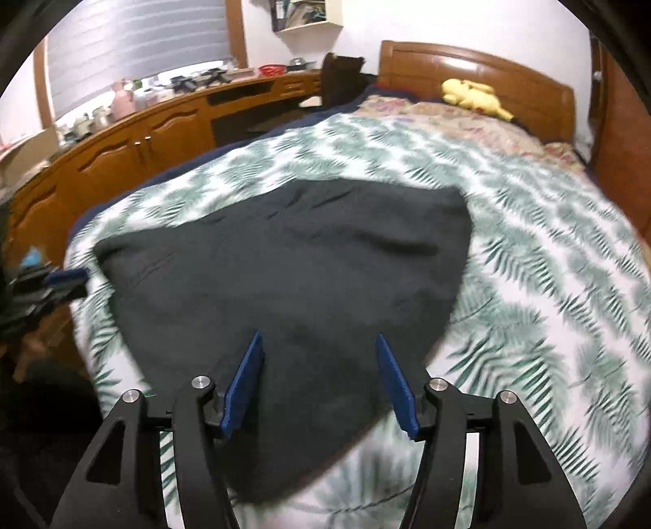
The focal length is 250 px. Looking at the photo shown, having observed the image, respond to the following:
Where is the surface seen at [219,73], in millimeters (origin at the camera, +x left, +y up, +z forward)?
(601, 1198, 1092)

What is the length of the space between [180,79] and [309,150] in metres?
1.077

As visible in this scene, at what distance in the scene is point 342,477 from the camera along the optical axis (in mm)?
132

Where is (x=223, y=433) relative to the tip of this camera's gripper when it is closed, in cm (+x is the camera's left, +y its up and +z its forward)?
(2.9, -1.2, -7.0)

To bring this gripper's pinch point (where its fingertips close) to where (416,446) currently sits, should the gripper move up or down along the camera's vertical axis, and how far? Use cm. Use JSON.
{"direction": "down", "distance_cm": 9.8}

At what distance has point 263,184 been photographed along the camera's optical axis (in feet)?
1.556

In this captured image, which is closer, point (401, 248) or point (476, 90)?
point (401, 248)

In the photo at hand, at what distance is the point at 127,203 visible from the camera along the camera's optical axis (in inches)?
18.30

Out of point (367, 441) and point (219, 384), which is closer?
point (219, 384)

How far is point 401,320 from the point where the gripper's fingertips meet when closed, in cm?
8.5

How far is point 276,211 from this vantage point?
10.73 inches

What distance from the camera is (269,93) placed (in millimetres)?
1288

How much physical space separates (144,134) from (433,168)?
3.736 feet

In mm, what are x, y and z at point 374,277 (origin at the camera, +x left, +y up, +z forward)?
(-47, -7, 209)

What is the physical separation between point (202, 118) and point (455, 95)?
4.673 ft

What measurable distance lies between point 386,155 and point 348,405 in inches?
22.99

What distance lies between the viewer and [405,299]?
0.197m

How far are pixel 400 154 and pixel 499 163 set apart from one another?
0.364 m

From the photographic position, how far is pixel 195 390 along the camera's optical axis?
6.9 centimetres

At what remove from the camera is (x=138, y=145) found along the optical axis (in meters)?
0.794

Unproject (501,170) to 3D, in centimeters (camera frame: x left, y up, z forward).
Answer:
(-51.9, 28.0, 52.6)

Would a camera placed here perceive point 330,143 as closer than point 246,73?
Yes

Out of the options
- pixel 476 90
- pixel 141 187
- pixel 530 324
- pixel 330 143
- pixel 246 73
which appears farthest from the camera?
pixel 246 73

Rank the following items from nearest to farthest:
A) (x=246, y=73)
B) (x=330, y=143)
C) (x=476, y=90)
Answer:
(x=330, y=143)
(x=476, y=90)
(x=246, y=73)

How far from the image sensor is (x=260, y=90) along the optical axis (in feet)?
4.092

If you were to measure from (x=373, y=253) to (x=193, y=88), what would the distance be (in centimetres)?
138.4

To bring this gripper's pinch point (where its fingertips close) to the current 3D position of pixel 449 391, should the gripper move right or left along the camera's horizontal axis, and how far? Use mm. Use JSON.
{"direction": "right", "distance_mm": 43}
